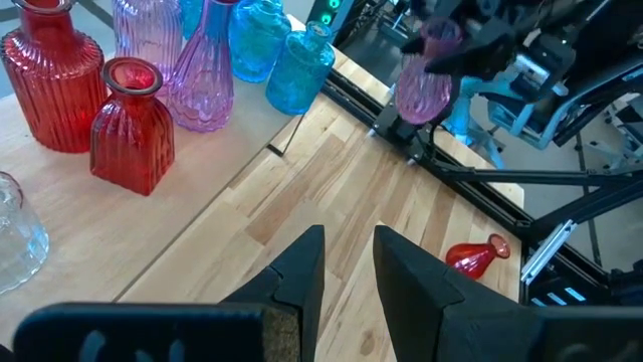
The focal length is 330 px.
1. Up or down from the gripper's aim in the wrist cam: how far to the ribbed pink vase at 423,88 (m)?
0.033m up
2. Compute the displacement from the fingertips to the blue vase at 306,58 in the end-effector frame. In m, please.
0.030m to the left, 0.063m up and 0.303m forward
3. how far till the fingertips are even with the ribbed pink vase at 423,88
In m, please.
0.255m
